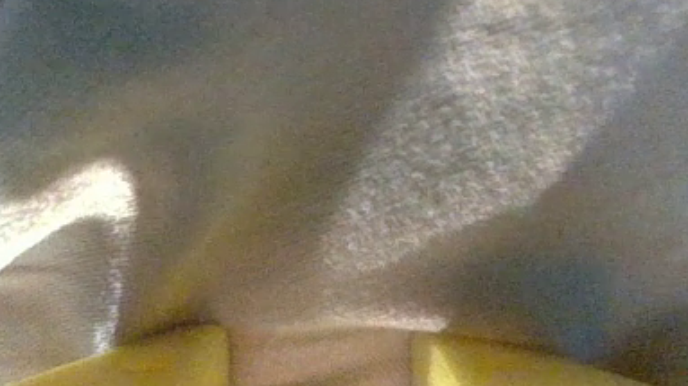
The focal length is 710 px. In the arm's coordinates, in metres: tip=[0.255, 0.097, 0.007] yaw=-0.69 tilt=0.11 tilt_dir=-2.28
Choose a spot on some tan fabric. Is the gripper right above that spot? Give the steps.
Tan fabric: pixel (451, 11)
Spot straight below the gripper: (318, 352)
Error right in the picture: about 0.014 m
Error up in the picture: about 0.048 m
Picture right, in the arm's axes = (cos(yaw), sin(yaw)) = (cos(-0.69), sin(-0.69)) = (0.771, -0.637)
Picture up, in the arm's axes = (-sin(yaw), cos(yaw)) = (0.637, 0.771)
Move = error right * picture right + error up * picture up = 0.014 * (0.771, -0.637) + 0.048 * (0.637, 0.771) = (0.041, 0.028) m
Goal = tip + move = (0.255, 0.097) + (0.041, 0.028) = (0.296, 0.125) m
Distance to move = sqrt(0.041^2 + 0.028^2) = 0.050 m
Lined up (within 0.02 m)? 0.050 >= 0.02, so no
